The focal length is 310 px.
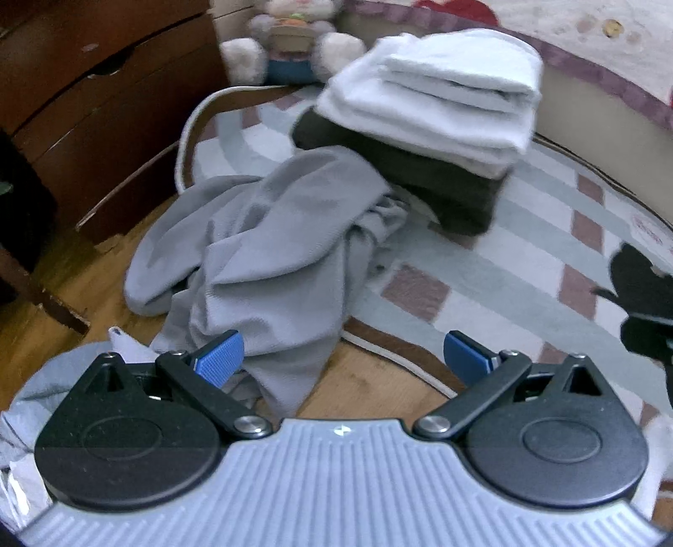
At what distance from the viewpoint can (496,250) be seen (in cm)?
45.5

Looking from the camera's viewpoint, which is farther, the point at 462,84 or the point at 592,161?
the point at 592,161

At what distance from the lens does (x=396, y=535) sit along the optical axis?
0.119 ft

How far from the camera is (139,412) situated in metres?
0.060

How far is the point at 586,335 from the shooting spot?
1.220 ft

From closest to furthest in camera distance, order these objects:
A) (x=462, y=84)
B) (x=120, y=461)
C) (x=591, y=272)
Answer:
(x=120, y=461), (x=462, y=84), (x=591, y=272)

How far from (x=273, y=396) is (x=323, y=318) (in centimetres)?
10.6

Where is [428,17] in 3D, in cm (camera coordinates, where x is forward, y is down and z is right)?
(45.5, -52.8, 17.5)

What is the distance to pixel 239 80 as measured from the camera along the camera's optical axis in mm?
545

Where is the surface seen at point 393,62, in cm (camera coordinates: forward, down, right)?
(32.9, -27.4, 6.5)

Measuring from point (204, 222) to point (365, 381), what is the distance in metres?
0.319

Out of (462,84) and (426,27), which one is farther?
(426,27)

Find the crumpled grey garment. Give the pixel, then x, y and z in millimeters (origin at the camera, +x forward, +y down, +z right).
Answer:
(269,236), at (365, -49, -86)

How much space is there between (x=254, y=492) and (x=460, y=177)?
0.405 metres

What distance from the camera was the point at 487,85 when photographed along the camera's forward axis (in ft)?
0.937

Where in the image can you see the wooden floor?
[55, 337]

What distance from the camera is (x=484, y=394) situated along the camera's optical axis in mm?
75

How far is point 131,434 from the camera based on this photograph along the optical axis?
0.170ft

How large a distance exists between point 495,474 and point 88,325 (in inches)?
23.84
